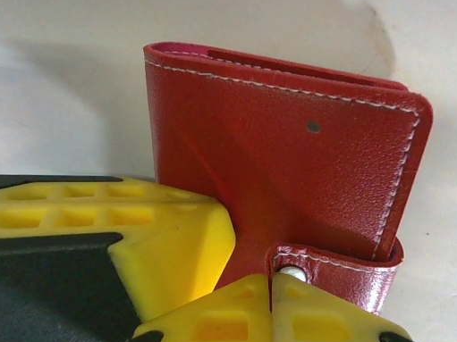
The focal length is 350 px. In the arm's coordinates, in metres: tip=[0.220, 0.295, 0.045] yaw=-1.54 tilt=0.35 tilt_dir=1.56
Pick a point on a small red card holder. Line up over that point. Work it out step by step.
Small red card holder: pixel (308, 152)
Going straight down, the gripper lands at: (302, 230)
Error right in the picture ~ 0.005 m
Error up in the picture ~ 0.038 m
Picture right, in the arm's axes = (cos(yaw), sin(yaw)) = (cos(-1.54), sin(-1.54)) = (0.031, -1.000)
Picture up, in the arm's axes = (-sin(yaw), cos(yaw)) = (1.000, 0.031)
Move = error right * picture right + error up * picture up = 0.005 * (0.031, -1.000) + 0.038 * (1.000, 0.031) = (0.038, -0.004) m
New position = tip + move = (0.220, 0.295) + (0.038, -0.004) = (0.258, 0.291) m
Length of the move = sqrt(0.038**2 + (-0.004)**2) = 0.038 m
Lined up already (within 0.02 m)? 0.038 >= 0.02, so no
